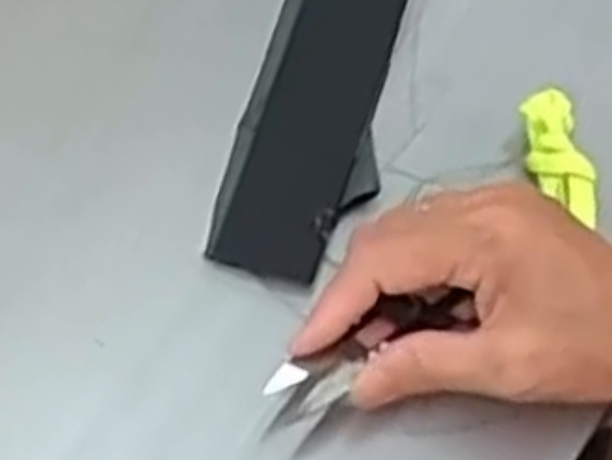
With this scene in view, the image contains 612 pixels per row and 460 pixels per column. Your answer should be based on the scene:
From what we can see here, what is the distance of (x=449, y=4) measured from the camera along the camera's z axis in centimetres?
52.4

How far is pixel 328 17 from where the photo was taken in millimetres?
501

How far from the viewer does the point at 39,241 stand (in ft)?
1.543

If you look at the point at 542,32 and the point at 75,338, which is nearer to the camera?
the point at 75,338

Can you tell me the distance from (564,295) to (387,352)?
0.062 metres

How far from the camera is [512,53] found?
528 mm

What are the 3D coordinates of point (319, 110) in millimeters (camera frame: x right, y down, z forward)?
(5, -45, 492)

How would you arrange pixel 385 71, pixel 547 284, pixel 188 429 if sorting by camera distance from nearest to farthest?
1. pixel 547 284
2. pixel 188 429
3. pixel 385 71

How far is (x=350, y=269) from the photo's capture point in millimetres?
423

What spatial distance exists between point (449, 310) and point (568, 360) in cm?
5.8

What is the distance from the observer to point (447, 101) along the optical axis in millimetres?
512

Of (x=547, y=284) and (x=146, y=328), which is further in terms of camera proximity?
(x=146, y=328)

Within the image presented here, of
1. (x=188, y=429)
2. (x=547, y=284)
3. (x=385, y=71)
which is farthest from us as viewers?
(x=385, y=71)

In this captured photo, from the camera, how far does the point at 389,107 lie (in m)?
0.501

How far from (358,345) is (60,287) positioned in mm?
109

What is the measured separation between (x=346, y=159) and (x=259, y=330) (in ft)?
0.246

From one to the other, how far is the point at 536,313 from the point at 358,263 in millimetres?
59

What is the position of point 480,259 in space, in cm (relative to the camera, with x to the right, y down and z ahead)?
(5.6, 1.0, 41.5)

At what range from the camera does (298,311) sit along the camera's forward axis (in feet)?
1.546

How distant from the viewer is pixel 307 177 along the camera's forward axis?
0.485 meters

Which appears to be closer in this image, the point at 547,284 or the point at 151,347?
the point at 547,284

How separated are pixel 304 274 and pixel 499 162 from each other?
0.090 metres

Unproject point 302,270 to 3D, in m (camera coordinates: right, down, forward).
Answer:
(-0.001, 0.015, 0.474)
